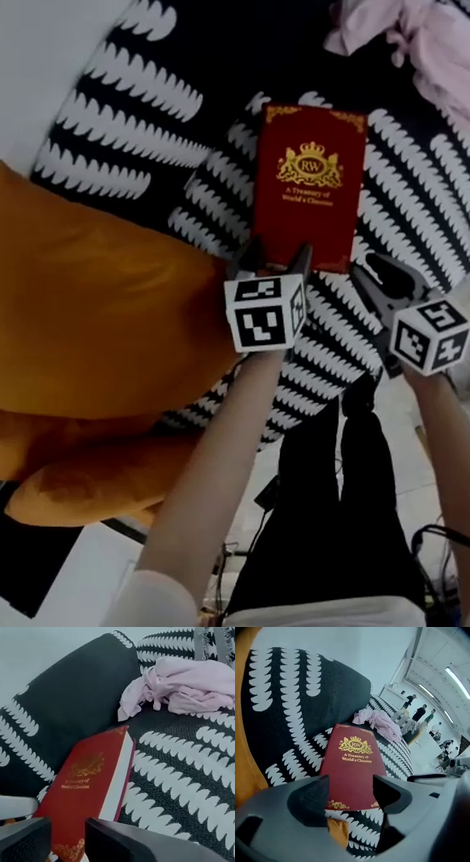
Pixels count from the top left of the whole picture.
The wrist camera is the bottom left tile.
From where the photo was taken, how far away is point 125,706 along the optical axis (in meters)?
0.417

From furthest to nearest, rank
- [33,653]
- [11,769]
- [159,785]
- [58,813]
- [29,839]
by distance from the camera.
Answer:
1. [33,653]
2. [11,769]
3. [159,785]
4. [58,813]
5. [29,839]

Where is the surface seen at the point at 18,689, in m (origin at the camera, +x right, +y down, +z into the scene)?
(-0.312, -0.201, 0.307)

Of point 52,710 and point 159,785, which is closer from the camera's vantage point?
point 159,785

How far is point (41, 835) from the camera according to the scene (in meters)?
0.067

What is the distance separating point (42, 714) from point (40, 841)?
1.138 feet

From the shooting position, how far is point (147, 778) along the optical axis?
0.243 meters

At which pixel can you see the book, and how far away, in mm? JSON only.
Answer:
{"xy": [87, 783], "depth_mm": 211}

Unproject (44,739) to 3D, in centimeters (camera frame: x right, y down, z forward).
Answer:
(-21.7, -2.0, 32.5)

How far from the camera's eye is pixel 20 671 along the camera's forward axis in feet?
0.975

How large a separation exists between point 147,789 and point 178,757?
8.7 cm

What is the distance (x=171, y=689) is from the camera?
32.4cm

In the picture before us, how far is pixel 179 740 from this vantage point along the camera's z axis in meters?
0.278

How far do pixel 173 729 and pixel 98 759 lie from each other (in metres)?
0.193

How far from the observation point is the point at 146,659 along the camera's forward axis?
48.9 cm

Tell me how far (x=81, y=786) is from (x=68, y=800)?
3.7cm

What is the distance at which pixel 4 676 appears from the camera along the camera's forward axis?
0.263 meters
